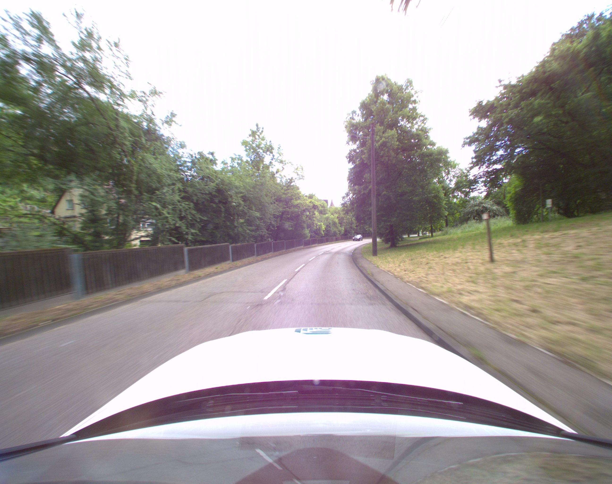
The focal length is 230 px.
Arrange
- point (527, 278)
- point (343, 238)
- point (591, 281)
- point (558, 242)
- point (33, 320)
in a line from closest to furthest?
point (33, 320), point (591, 281), point (527, 278), point (558, 242), point (343, 238)

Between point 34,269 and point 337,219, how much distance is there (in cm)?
5875

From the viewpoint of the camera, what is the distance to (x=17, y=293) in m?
4.10

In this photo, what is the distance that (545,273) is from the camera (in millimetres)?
5614

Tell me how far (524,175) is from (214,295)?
91.1 ft

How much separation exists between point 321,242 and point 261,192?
2463cm

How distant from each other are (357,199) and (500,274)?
1631cm

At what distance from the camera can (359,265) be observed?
12872 millimetres

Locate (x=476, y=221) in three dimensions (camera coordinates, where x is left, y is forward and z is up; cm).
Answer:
(-2538, 3495, 286)

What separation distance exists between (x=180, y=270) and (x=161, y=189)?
11541mm

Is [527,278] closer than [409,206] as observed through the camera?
Yes

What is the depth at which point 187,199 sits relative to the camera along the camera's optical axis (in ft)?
55.3

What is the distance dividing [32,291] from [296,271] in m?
8.52

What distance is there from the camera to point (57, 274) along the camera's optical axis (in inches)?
187

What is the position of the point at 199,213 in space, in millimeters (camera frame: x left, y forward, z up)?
(7899, 16382, 1888)

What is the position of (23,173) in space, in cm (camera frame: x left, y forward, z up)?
(1659, 1325, 382)

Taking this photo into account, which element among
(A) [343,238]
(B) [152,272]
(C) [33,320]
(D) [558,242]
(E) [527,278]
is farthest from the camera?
(A) [343,238]

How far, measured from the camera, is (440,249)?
510 inches

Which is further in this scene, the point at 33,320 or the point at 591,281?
the point at 591,281

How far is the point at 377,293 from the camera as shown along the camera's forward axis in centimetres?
655

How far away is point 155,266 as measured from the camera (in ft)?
24.6

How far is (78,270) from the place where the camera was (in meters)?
5.16

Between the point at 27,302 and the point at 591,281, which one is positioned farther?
the point at 591,281
